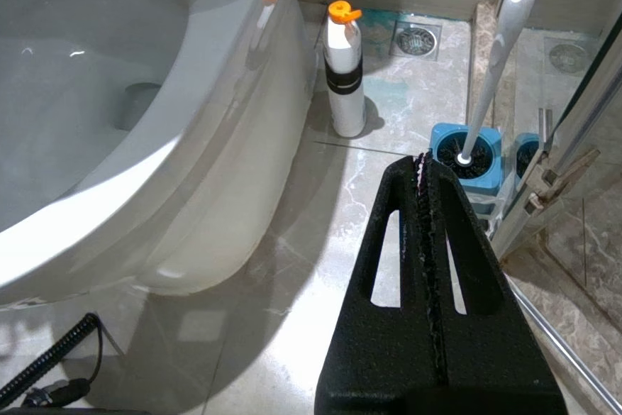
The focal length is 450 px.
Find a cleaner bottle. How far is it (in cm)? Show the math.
Location: (345, 74)
Edge pixels: (324, 69), (362, 68)
Span in the image = sqrt((362 - 324)^2 + (69 - 68)^2) = 38 px
Real span: about 5.7 cm
Depth = focal length * real span / span in the image = 450 * 5.7 / 38 = 67.5 cm
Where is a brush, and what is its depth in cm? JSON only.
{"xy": [498, 59], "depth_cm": 45.9}
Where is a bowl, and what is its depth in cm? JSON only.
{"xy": [57, 117], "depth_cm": 55.3}
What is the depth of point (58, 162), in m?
0.53
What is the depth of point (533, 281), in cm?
67.5
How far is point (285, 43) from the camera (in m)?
0.73
